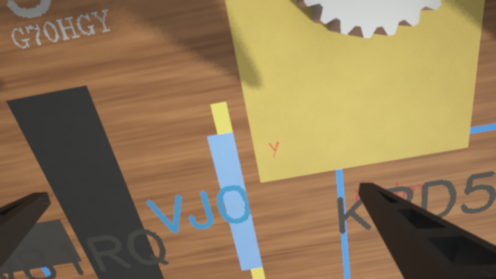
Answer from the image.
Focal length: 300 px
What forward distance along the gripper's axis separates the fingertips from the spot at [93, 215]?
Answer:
about 4.3 centimetres
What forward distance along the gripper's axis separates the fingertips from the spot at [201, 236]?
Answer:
about 4.2 centimetres
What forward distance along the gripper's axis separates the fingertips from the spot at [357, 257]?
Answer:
about 4.1 centimetres
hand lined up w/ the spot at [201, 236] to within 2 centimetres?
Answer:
nope
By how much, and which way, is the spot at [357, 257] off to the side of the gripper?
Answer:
right 7.0 centimetres
